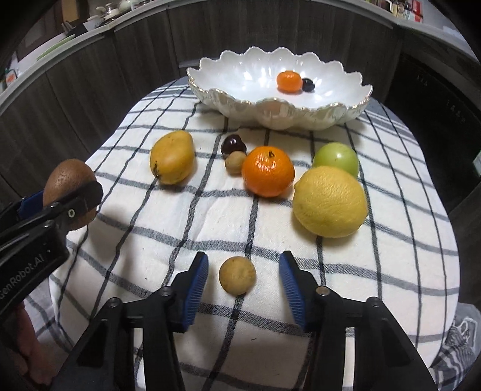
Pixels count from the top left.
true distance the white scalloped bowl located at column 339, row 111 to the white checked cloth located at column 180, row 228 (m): 0.19
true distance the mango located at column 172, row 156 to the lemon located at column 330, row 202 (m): 0.14
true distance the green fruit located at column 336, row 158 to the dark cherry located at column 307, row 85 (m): 0.22
